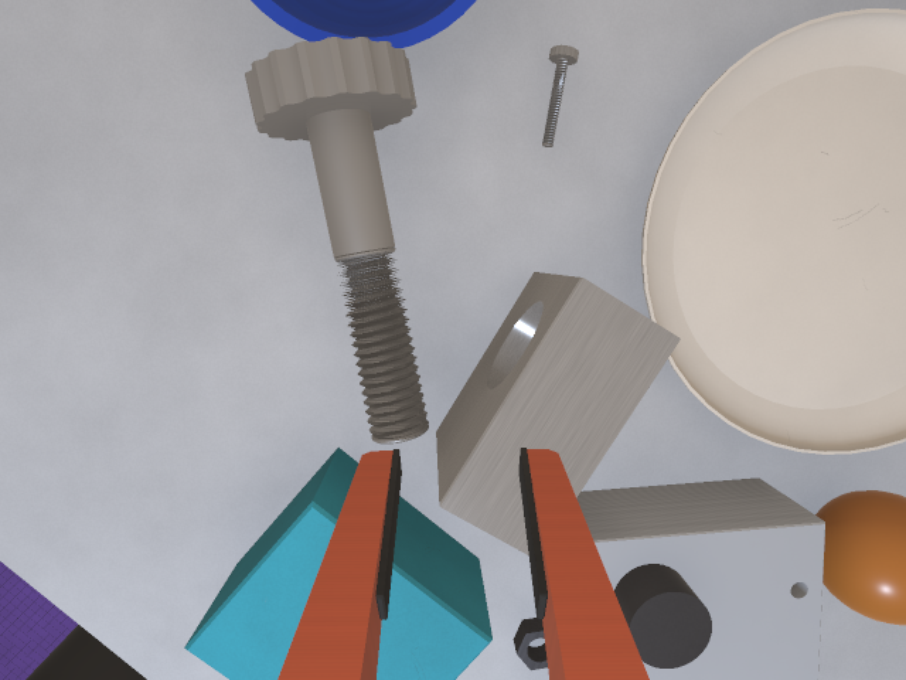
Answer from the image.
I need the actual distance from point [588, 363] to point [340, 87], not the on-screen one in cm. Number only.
9.6
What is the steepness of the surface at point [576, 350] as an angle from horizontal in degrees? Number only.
0
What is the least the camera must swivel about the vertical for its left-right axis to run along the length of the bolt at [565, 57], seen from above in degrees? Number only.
81
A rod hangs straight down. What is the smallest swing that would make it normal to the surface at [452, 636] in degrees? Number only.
0
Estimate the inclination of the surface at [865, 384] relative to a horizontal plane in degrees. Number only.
0
